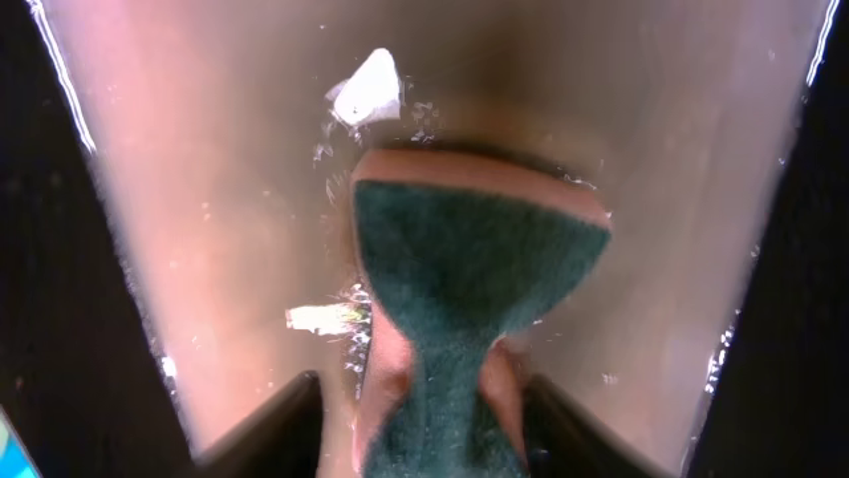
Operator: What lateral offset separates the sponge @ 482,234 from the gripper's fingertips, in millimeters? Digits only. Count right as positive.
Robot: +12
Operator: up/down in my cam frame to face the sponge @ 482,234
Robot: up
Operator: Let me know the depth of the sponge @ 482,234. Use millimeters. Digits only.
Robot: 83
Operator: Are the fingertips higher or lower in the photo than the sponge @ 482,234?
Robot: lower
